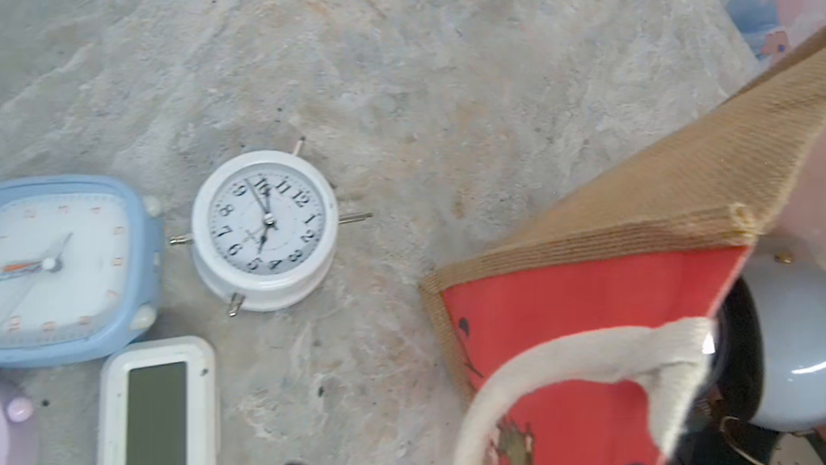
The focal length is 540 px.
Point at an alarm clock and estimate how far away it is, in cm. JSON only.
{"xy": [48, 291], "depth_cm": 28.6}
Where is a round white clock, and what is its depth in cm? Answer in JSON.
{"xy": [264, 210], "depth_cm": 32.1}
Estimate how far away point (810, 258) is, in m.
0.312
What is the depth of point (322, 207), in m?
0.339
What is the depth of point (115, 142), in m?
0.347
